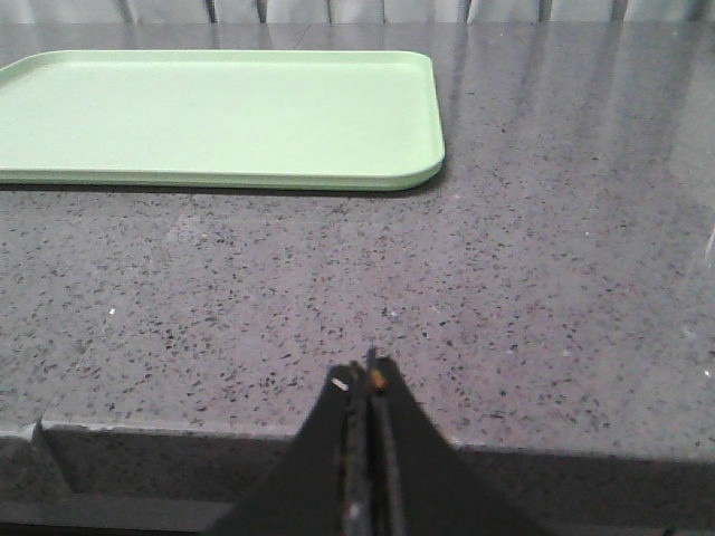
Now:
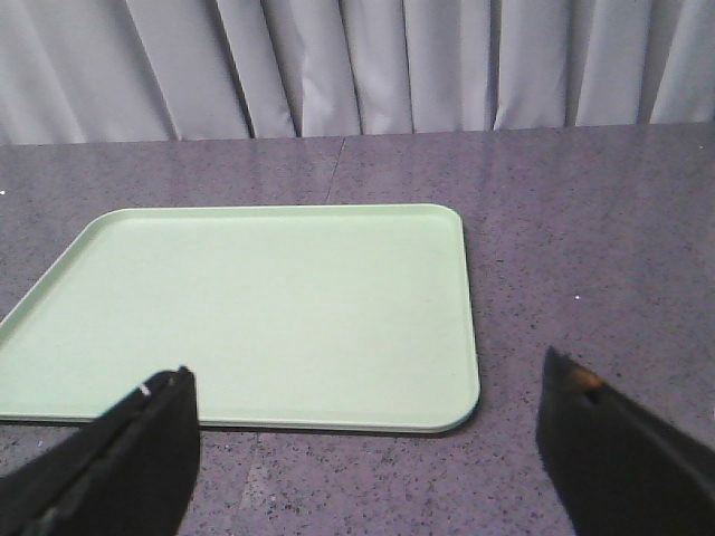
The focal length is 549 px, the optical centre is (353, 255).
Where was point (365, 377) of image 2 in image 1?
[319, 158]
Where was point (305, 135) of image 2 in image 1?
[270, 21]
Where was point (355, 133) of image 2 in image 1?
[323, 21]
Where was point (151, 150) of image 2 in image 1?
[103, 28]
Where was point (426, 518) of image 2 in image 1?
[378, 248]
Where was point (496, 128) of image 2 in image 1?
[469, 21]
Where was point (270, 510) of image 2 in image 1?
[199, 243]
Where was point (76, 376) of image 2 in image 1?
out of view
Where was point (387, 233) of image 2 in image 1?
[351, 74]
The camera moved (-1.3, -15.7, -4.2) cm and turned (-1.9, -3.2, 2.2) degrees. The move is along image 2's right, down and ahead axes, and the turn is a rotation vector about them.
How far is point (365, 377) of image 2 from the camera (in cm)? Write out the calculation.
Match in image 1: (319, 158)
Lens distortion: small
With the camera's turn undone = (319, 158) rotated by (1.9, 3.2, -2.2) degrees = (346, 140)
Disparity in y = 140 - 377 = -237 px
Pixels from centre = 140 - 255 = -115 px
Depth = (focal length * move down - pixels from centre * move ahead) / disparity = (549 * (-15.7) - (-115) * (-4.2)) / (-237) = (-8619.3 - 483) / (-237) = -9102.3 / (-237) = 38.4 cm
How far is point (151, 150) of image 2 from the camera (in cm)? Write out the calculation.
Match in image 1: (103, 28)
Lens distortion: small
With the camera's turn undone = (103, 28) rotated by (1.9, 3.2, -2.2) degrees = (127, 21)
Disparity in y = 21 - 150 = -129 px
Pixels from centre = 21 - 255 = -234 px
Depth = (focal length * move down - pixels from centre * move ahead) / disparity = (549 * (-15.7) - (-234) * (-4.2)) / (-129) = (-8619.3 - 982.8) / (-129) = -9602.1 / (-129) = 74.4 cm
